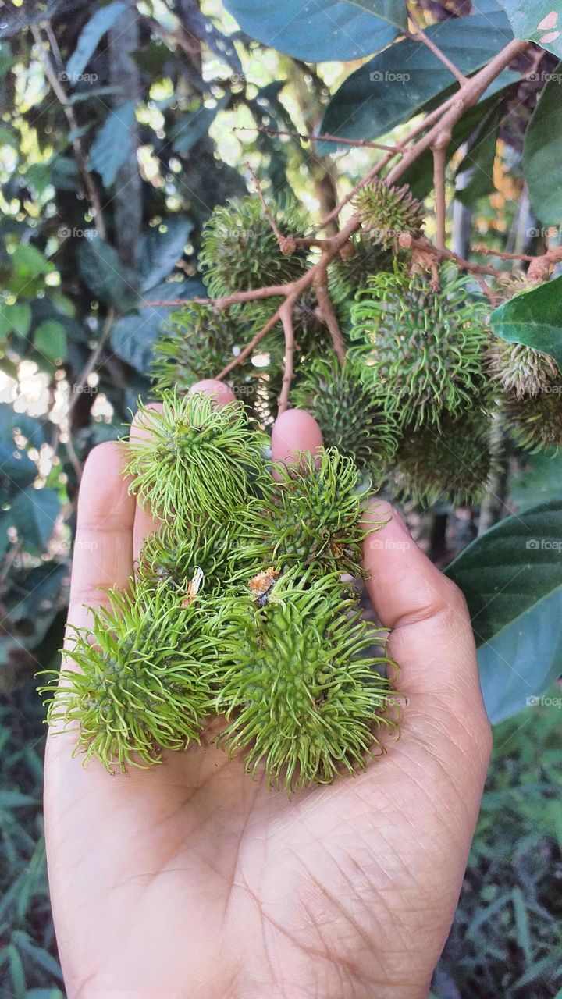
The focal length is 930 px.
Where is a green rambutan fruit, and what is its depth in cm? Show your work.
Location: (300, 681)
Endpoints: (284, 575), (316, 781)
Size in the image = √((316 - 284)² + (781 - 575)²) = 208 px
True size ≈ 5.6 cm
Depth = focal length × true size / size in the image = 930 × 5.6 / 208 = 25.0 cm
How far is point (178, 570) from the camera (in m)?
0.282
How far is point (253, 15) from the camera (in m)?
0.352
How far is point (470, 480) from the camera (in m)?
0.336
